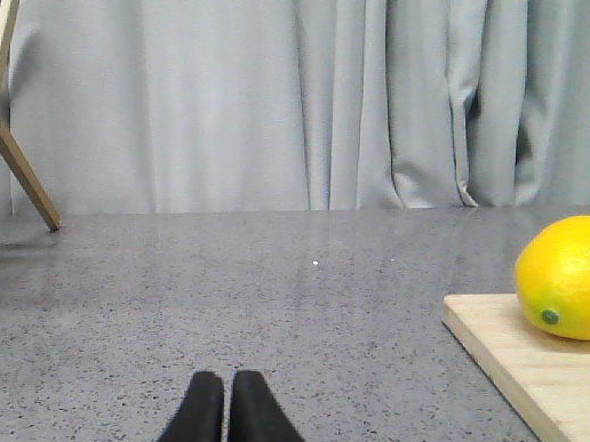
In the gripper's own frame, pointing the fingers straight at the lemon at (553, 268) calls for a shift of 18 cm to the right and 5 cm down.
